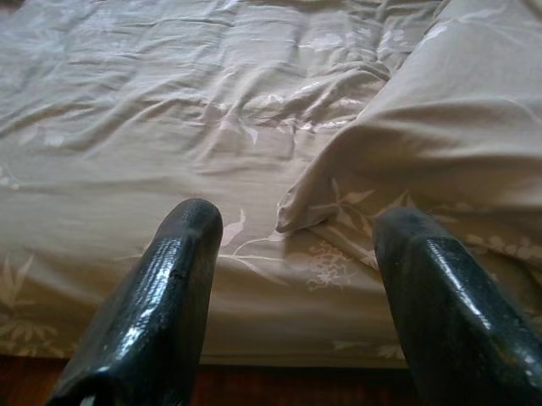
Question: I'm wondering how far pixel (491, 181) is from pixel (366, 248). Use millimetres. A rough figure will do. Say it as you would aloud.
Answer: One hundred thirty-two millimetres

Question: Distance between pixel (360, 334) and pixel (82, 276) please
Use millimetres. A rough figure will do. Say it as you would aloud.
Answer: Three hundred eighteen millimetres

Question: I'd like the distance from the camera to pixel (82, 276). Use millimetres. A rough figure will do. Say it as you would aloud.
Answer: Three hundred seventy-three millimetres

